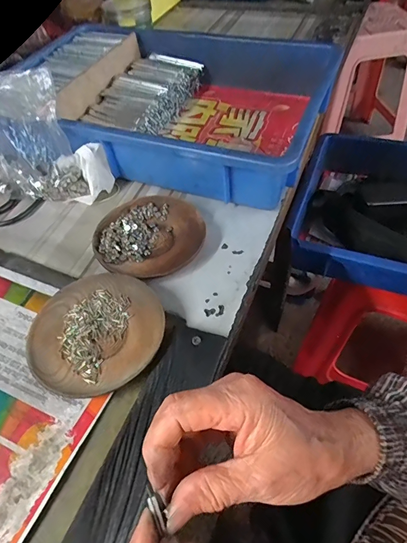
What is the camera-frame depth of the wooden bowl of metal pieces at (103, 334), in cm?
32.6
